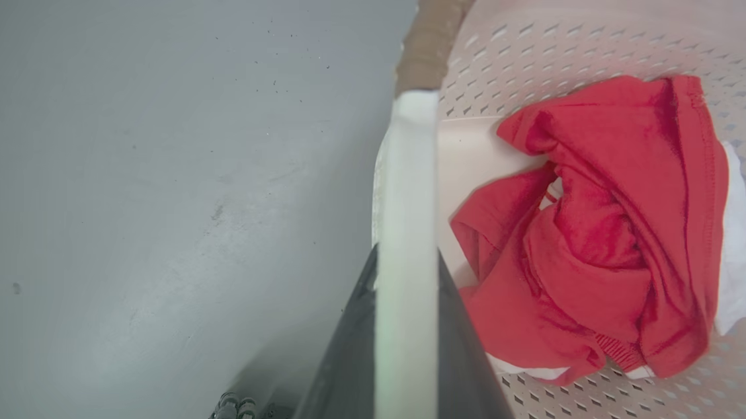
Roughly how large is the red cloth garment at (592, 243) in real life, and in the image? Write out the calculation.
Actual span ≈ 19.1 cm
Opposite edges: (581, 90), (601, 367)
Apparent span = √((601 - 581)² + (367 - 90)²) = 278 px
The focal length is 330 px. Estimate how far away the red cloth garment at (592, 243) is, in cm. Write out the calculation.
Depth = focal length · actual span / apparent span = 330 · 19.1 / 278 = 22.7 cm
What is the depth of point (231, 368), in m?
0.27
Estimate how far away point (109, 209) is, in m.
0.24
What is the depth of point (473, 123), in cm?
23.7
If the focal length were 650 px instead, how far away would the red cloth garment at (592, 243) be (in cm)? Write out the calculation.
Depth = focal length · actual span / apparent span = 650 · 19.1 / 278 = 44.7 cm
